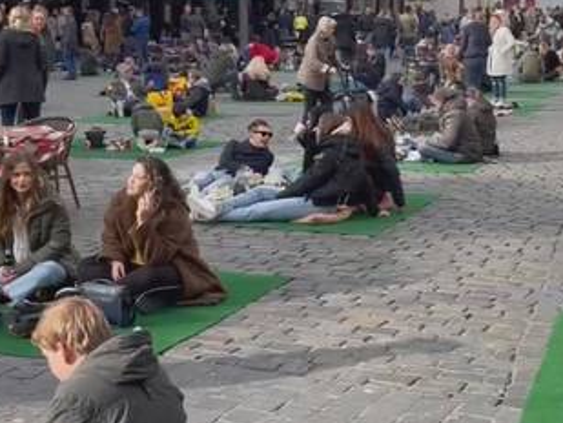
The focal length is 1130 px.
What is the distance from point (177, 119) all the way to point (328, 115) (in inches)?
186

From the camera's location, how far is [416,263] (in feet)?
27.3

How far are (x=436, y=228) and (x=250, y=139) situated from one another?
2186 millimetres

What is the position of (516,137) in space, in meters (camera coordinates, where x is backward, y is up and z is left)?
(-15.79, 1.04, -3.31)

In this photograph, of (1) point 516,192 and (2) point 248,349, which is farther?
(1) point 516,192

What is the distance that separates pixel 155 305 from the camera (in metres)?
6.91

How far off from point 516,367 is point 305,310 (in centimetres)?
157

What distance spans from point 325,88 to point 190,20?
18870mm

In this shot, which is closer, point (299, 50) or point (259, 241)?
point (259, 241)

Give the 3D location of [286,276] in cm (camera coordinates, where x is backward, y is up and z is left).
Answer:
(-795, -45, -4)

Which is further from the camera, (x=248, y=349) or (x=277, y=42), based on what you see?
(x=277, y=42)

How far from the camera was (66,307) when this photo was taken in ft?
12.1

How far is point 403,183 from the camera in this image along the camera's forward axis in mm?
11954

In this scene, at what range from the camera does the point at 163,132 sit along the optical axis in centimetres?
1425

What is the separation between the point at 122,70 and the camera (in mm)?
19079

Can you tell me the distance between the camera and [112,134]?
50.8 ft

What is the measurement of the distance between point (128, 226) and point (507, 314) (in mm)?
2384

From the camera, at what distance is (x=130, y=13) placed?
1281 inches

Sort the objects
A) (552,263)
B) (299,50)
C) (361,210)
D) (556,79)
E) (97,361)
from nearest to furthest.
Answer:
(97,361) → (552,263) → (361,210) → (556,79) → (299,50)

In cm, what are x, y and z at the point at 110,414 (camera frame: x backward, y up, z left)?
(-342, -61, 51)

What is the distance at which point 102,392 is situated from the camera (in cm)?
341

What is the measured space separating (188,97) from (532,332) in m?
9.93

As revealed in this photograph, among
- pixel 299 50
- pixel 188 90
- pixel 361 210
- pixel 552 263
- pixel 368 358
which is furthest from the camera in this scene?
pixel 299 50
